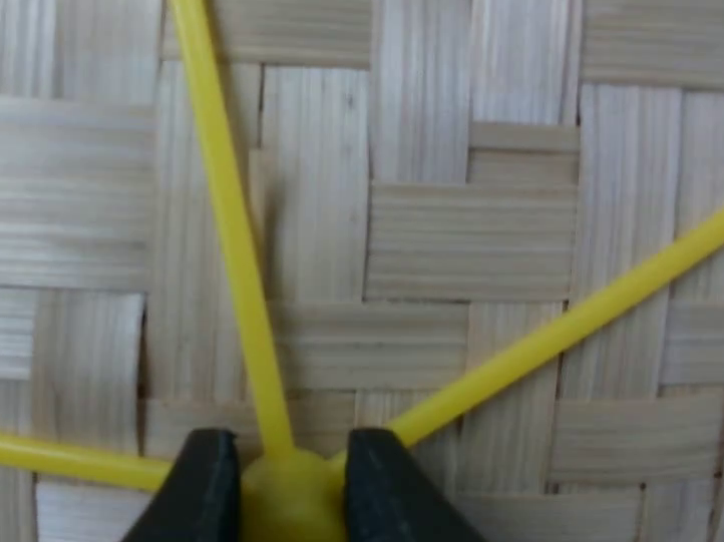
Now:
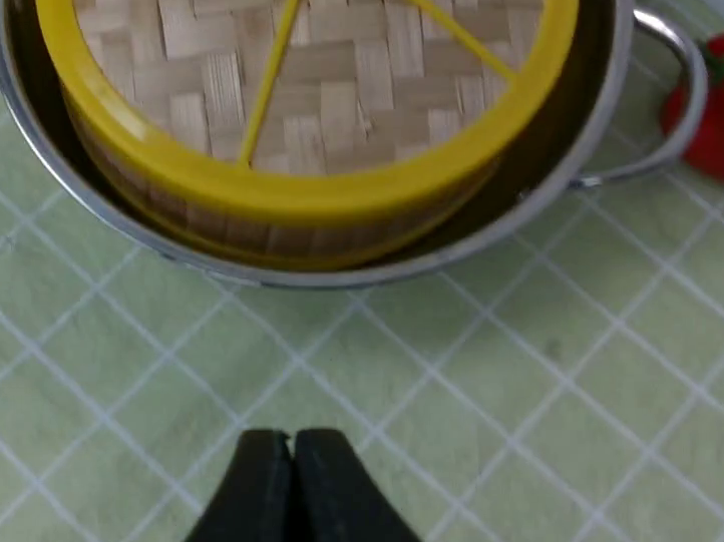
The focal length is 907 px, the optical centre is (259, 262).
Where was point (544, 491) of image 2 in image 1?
out of view
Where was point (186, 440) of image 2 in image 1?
out of view
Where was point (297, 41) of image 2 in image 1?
out of view
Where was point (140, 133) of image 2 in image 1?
out of view
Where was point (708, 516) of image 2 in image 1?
out of view
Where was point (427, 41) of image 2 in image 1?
out of view
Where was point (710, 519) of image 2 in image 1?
out of view
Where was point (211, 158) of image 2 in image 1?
out of view
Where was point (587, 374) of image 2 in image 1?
out of view
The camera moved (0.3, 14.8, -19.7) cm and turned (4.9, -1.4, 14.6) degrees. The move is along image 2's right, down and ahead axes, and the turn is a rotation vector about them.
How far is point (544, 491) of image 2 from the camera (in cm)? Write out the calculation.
Same point in image 1: out of view, so can't triangulate
Depth by eye ~ 38.9 cm
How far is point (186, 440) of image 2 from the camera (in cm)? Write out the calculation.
Same point in image 1: out of view, so can't triangulate
Depth by eye ~ 38.9 cm
